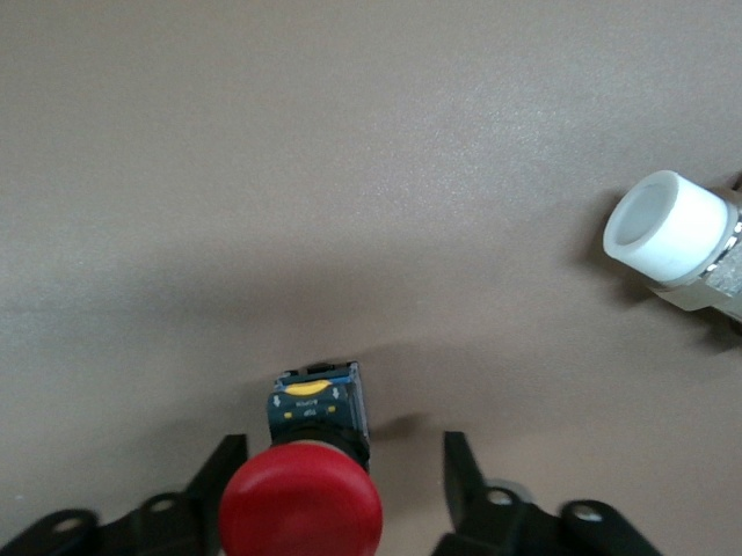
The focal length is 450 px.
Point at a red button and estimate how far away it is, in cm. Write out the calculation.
Pixel: (299, 498)
Edge pixels: (223, 499), (378, 499)
Size in pixels = 378 − 223 = 155 px
Physical size ≈ 3.7 cm
Distance = focal length × physical size / size in pixels = 450 × 3.7 / 155 = 10.7 cm
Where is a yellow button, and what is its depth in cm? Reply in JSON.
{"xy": [307, 388], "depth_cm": 14.3}
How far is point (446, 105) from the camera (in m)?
0.174
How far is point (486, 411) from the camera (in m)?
0.189
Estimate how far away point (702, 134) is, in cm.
17.9
